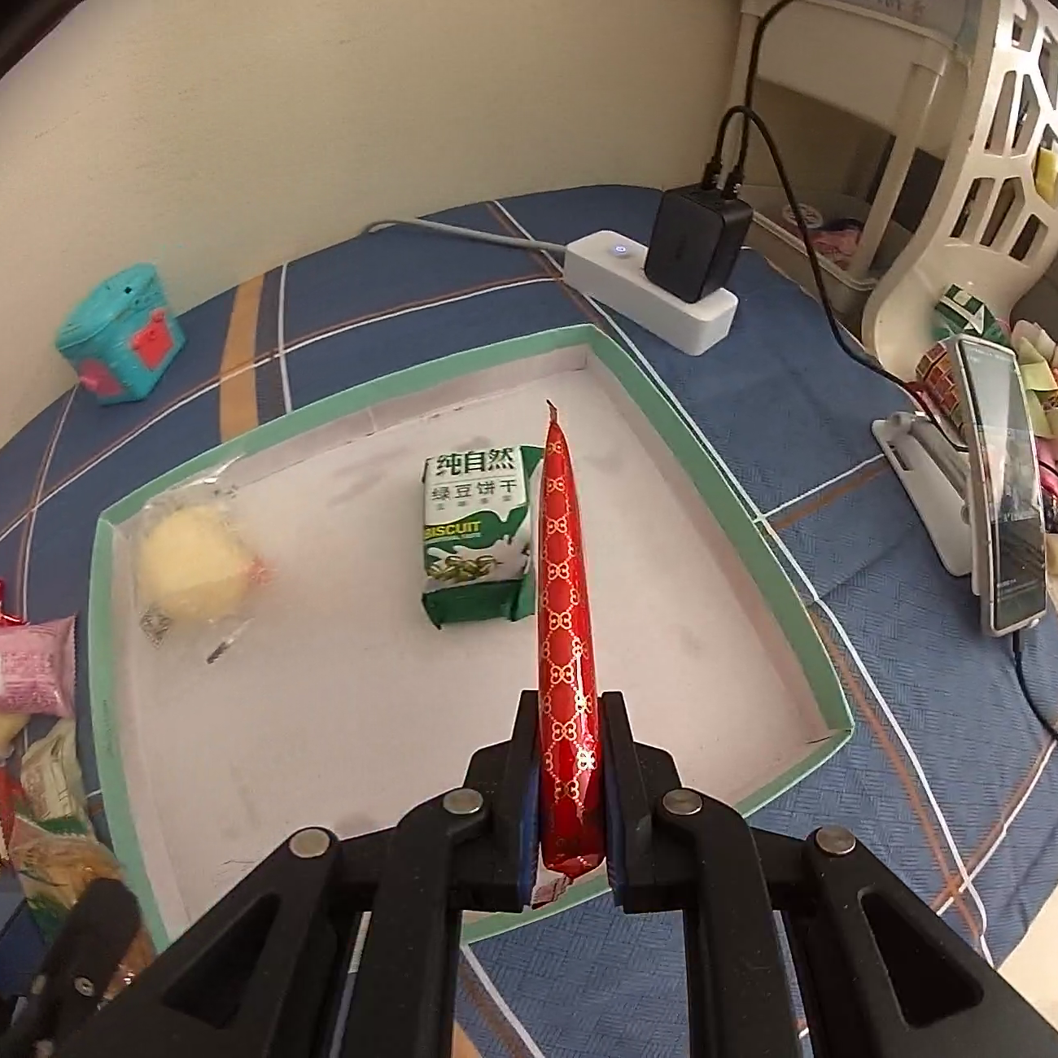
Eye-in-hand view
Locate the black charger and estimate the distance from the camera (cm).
(661, 276), 25.4 cm
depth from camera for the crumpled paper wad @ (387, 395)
No crumpled paper wad in view.
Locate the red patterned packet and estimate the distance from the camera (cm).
(566, 642), 10.1 cm
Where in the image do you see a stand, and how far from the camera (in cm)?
(932, 498), 23.7 cm
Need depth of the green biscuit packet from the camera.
18.1 cm.
